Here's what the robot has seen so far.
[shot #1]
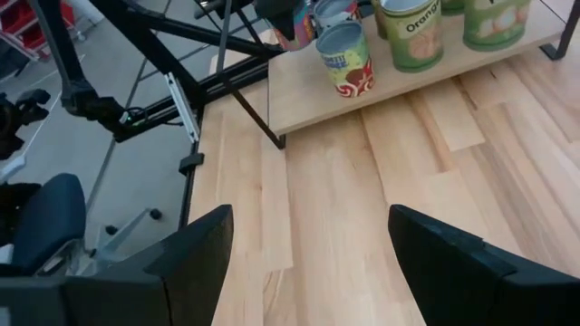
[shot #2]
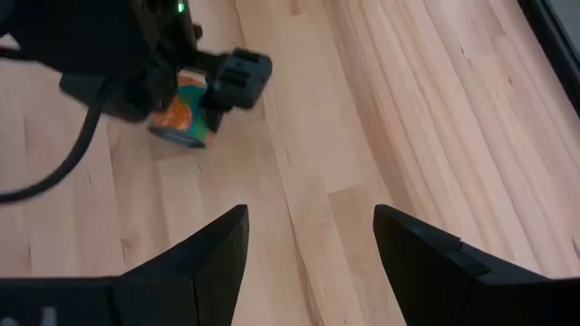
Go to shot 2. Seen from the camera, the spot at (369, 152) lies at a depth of 13.8 inches.
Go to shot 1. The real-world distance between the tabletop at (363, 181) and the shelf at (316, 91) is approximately 6.7 inches.
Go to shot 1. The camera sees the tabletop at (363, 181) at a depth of 16.2 inches.
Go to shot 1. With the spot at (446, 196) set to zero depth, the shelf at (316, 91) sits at 5.0 inches.
